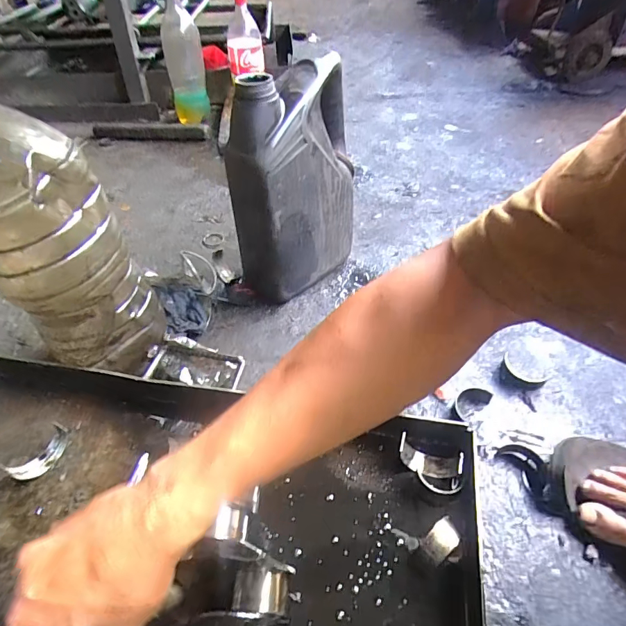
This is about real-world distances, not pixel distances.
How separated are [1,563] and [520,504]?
57.3 cm

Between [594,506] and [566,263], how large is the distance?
0.403 m

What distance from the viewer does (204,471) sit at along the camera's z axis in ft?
0.775

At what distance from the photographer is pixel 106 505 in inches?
9.86

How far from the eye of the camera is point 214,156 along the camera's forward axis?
1183mm

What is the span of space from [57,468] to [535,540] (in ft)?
1.851

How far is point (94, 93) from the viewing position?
121.9 cm

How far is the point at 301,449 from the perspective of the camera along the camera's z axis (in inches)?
9.69

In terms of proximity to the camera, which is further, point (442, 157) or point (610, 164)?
point (442, 157)

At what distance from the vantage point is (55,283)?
474 millimetres

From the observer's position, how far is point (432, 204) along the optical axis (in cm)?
96.5

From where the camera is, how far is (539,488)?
1.633 feet

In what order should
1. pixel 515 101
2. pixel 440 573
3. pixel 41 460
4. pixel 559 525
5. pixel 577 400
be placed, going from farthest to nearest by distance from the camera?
pixel 515 101
pixel 577 400
pixel 41 460
pixel 559 525
pixel 440 573

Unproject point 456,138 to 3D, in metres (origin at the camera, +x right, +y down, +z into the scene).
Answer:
(0.406, -0.495, 1.202)

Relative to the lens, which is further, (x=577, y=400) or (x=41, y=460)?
(x=577, y=400)

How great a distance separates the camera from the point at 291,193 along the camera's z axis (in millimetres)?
606

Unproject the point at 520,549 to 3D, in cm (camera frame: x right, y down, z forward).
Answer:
(22.3, 25.5, 45.7)

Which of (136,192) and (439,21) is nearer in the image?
(136,192)

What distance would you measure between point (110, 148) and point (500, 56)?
4.929 feet

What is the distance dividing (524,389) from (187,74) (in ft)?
4.144

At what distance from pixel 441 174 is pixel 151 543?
1.036 meters

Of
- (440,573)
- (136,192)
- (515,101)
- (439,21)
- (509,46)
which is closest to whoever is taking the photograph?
(440,573)

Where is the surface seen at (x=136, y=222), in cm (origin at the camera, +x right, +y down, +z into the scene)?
(-38.6, -19.8, 92.6)
